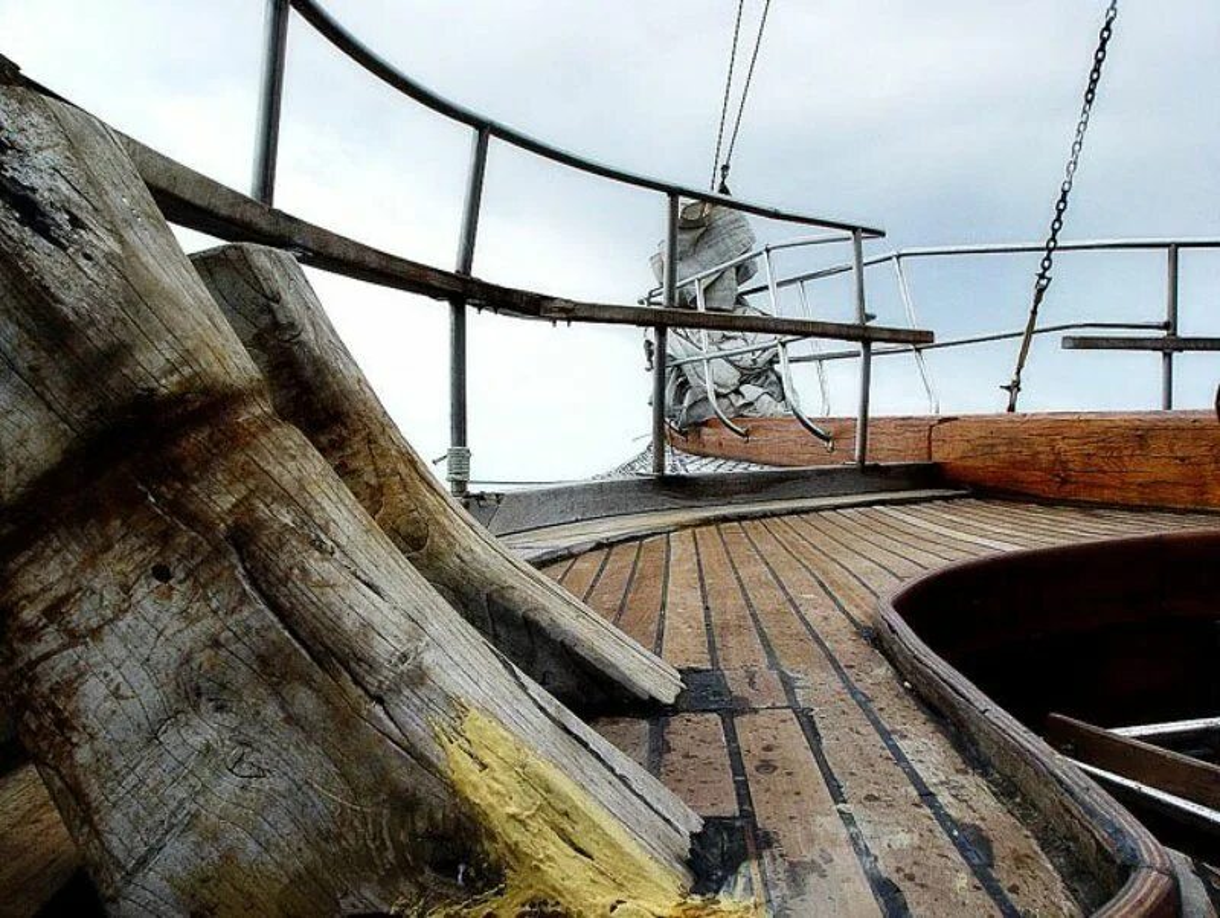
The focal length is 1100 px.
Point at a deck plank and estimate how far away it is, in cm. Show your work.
Position in the image: (726, 606)
Edge pixels: (702, 526), (744, 665)
Span in the image = sqrt((744 - 702)^2 + (665 - 526)^2) = 145 px
Real span ≈ 23.0 cm
Depth = focal length * real span / span in the image = 1100 * 23.0 / 145 = 174.5 cm
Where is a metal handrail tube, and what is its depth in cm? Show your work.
Position in the image: (981, 340)
Edge pixels: (792, 359), (1161, 322)
Span in the image = sqrt((1161 - 792)^2 + (359 - 322)^2) = 371 px
Real span ≈ 141.3 cm
Depth = focal length * real span / span in the image = 1100 * 141.3 / 371 = 418.9 cm
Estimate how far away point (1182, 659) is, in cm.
229.1
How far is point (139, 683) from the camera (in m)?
0.830
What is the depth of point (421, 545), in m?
1.199
